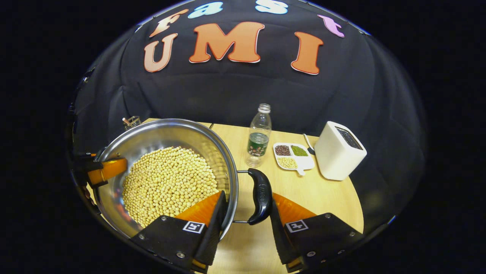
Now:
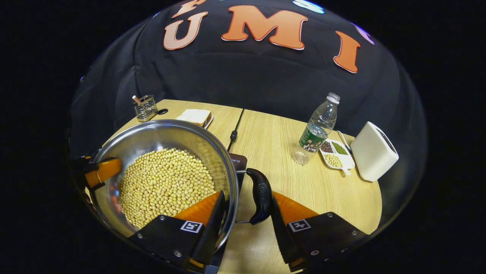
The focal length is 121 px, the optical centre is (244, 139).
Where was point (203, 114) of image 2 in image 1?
hidden
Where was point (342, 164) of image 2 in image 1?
[297, 165]
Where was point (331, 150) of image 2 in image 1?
[288, 153]
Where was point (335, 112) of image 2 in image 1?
[267, 120]
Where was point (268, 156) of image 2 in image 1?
hidden
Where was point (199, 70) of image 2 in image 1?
[175, 91]
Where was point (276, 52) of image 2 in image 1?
[236, 68]
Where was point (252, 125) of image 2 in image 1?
hidden
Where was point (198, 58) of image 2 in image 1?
[173, 81]
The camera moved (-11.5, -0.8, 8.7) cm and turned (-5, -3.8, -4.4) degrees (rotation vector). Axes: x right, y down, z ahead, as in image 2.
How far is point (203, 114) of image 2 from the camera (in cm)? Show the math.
In image 1: hidden, so can't triangulate
Depth by eye: about 38.5 cm
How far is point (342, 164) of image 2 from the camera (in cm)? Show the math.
In image 1: (297, 165)
Lens distortion: too large to triangulate
Depth by eye: about 30.1 cm
